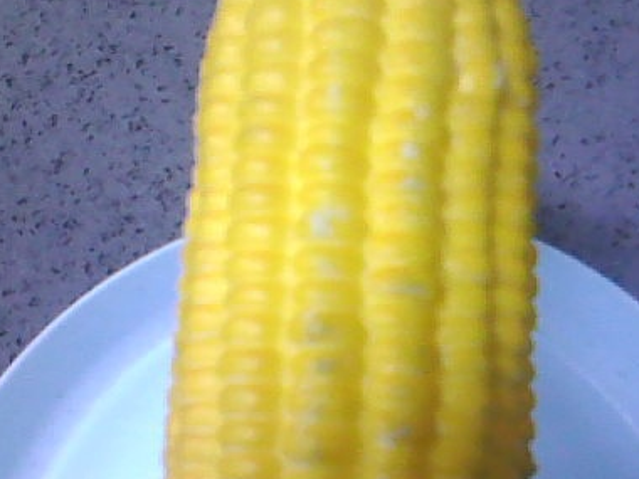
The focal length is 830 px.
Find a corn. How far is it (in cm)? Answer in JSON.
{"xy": [348, 457], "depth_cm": 8.4}
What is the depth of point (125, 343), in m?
0.20
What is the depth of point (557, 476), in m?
0.19
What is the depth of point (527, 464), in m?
0.10
